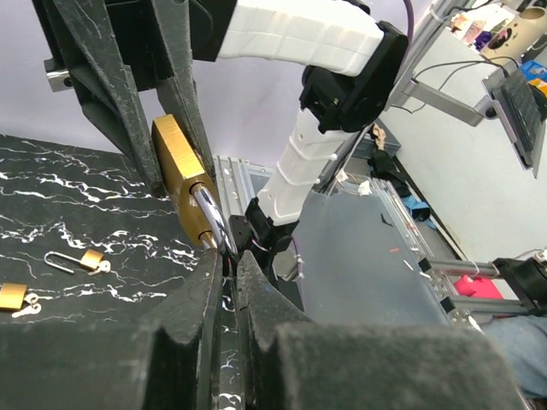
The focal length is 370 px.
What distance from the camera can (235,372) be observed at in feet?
1.80

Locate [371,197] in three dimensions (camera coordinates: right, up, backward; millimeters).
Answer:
(271, 20, -1076)

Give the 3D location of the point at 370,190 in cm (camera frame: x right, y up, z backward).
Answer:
(26.9, 4.2, -107.8)

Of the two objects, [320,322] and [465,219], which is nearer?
[320,322]

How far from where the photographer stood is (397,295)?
83.9 cm

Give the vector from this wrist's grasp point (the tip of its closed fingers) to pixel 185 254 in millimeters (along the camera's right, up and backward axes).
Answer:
(-141, -71, -509)

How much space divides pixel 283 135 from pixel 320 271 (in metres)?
0.33

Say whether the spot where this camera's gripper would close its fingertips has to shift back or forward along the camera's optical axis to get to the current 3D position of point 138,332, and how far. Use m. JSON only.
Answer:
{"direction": "back", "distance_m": 0.116}

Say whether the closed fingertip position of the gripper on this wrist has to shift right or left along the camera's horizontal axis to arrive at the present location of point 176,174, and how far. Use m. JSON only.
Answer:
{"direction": "left", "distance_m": 0.019}

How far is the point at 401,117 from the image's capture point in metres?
3.13

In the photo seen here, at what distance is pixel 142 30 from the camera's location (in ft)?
0.57

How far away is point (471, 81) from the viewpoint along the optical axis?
266.3 centimetres

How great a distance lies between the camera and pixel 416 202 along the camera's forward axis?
2.76 m

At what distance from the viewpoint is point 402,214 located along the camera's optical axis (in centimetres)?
108.4

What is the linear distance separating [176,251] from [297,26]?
0.45 metres

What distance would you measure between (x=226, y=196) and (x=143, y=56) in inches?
25.02

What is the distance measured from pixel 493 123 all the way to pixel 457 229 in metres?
0.70

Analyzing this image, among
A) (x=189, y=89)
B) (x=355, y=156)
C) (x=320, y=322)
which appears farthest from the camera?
(x=355, y=156)

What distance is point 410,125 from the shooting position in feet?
9.99

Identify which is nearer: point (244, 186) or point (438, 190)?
point (244, 186)

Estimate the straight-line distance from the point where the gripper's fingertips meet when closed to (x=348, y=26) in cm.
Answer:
30.1

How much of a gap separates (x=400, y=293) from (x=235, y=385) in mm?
463

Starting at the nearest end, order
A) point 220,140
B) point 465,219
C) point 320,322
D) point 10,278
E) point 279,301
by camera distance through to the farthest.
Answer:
point 279,301
point 10,278
point 320,322
point 220,140
point 465,219

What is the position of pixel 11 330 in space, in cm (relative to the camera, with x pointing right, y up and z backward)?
(-2.4, -1.1, -3.1)

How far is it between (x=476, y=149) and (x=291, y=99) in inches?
84.87

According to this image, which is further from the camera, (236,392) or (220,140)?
(220,140)

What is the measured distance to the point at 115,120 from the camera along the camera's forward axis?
0.17 meters
